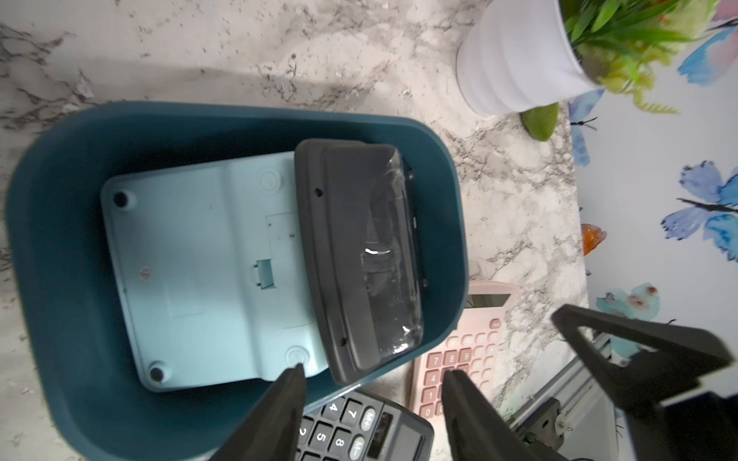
[request] to reach the blue storage box at [116, 420] do the jaws go right? Answer in JSON.
[reply] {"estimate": false}
[request] How far does the arm still need to advance before the fingertips are even with the blue storage box at [116, 420] (m)? Answer in JSON.
[reply] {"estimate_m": 0.010}
[request] If the end effector should aim straight at the calculator at [362, 426], what in-plane move is needed (m)? Answer in JSON. Use signs: + is left and up.
[reply] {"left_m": 0.008, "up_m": -0.147}
